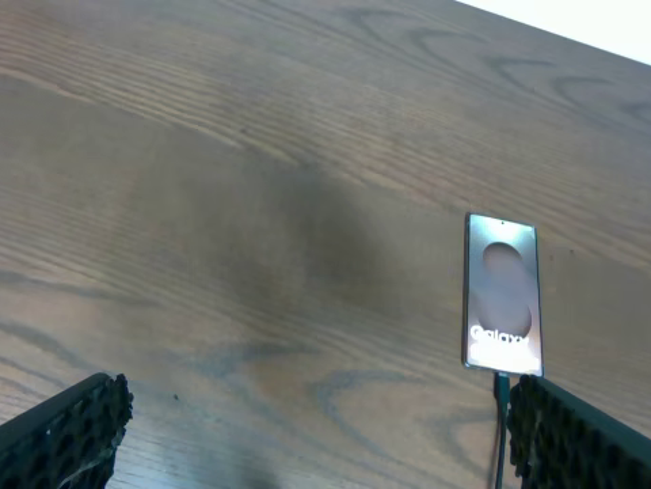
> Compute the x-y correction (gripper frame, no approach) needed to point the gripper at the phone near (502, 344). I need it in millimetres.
It's 172 millimetres right and 196 millimetres down in the gripper's frame.
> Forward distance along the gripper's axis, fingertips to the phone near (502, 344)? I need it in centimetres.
Estimated 26.2 centimetres.
